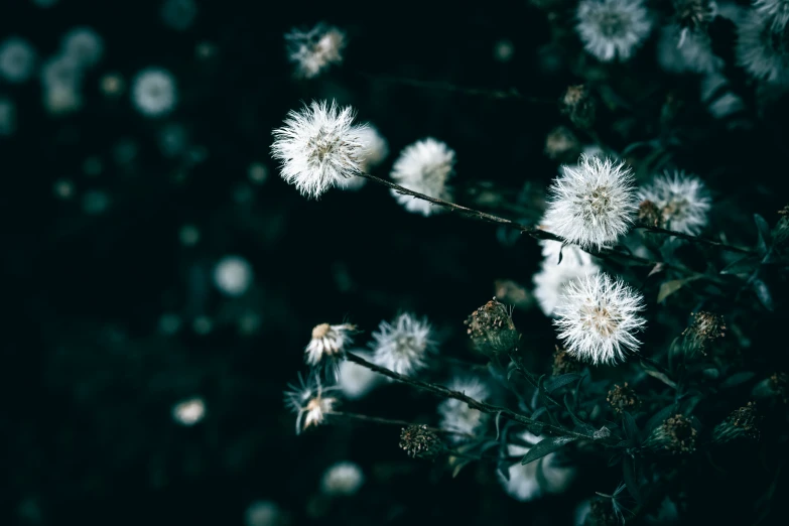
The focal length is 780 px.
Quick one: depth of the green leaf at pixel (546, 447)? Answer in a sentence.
The camera is separated from the green leaf at pixel (546, 447) by 174 millimetres.
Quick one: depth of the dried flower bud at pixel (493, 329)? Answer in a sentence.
The camera is separated from the dried flower bud at pixel (493, 329) by 182 millimetres.
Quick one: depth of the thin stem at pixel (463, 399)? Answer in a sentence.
The camera is separated from the thin stem at pixel (463, 399) by 180 millimetres.
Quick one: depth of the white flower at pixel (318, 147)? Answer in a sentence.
The camera is separated from the white flower at pixel (318, 147) by 183 millimetres.
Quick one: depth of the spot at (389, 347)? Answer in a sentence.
The camera is separated from the spot at (389, 347) by 230 millimetres.
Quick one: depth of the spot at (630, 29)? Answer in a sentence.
The camera is separated from the spot at (630, 29) by 235 millimetres.
